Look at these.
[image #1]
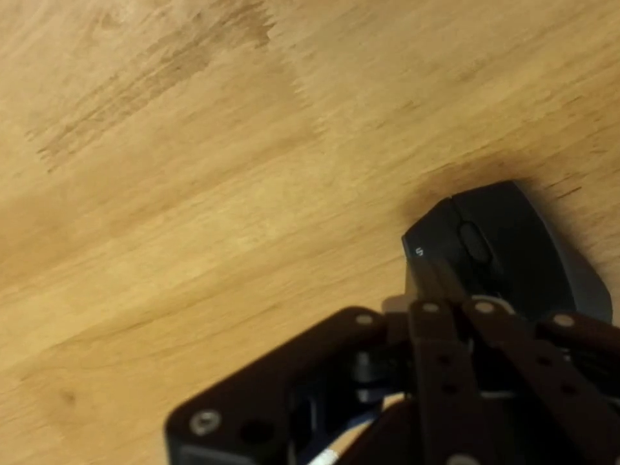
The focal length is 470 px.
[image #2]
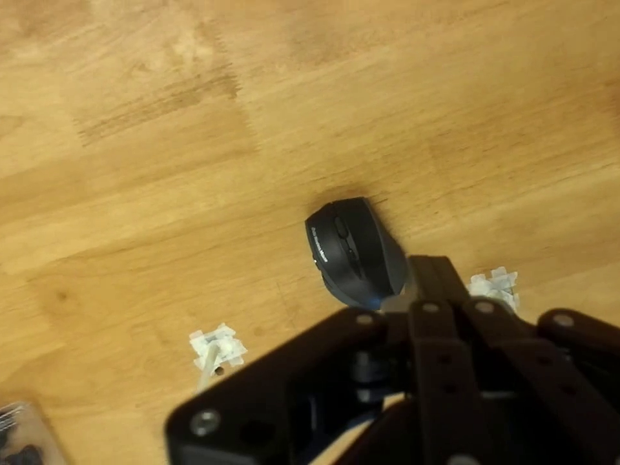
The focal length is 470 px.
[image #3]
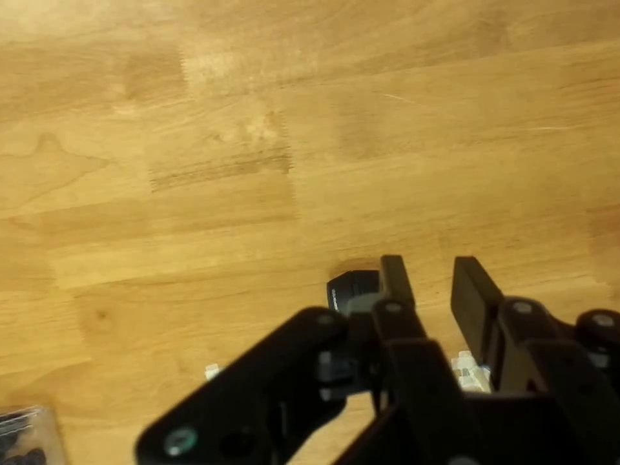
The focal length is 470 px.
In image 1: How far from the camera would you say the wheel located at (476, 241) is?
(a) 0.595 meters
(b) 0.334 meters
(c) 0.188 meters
(c) 0.188 meters
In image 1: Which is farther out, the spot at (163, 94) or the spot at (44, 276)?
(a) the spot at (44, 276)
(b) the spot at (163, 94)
(a) the spot at (44, 276)
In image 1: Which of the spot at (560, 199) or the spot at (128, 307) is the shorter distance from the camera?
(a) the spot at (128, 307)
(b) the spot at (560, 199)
(b) the spot at (560, 199)
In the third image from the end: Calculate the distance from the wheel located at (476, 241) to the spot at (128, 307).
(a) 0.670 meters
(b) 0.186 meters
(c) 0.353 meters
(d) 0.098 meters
(b) 0.186 meters
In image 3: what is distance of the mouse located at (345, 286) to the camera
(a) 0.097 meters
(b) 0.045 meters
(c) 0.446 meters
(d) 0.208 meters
(c) 0.446 meters
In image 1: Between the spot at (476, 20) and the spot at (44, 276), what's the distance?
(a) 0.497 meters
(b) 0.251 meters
(b) 0.251 meters
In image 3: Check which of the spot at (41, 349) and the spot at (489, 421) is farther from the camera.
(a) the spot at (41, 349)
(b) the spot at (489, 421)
(a) the spot at (41, 349)
